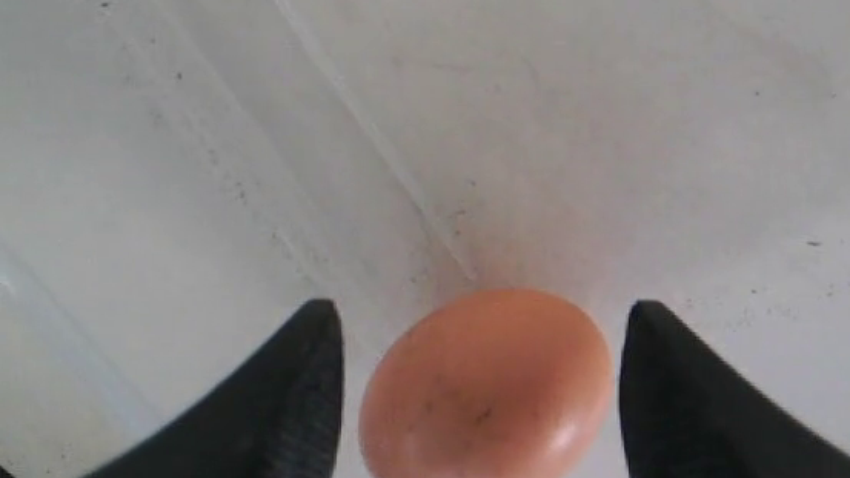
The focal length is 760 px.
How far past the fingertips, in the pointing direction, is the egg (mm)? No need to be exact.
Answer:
14 mm
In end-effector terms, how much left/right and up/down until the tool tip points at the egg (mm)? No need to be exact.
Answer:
right: 0 mm / down: 20 mm
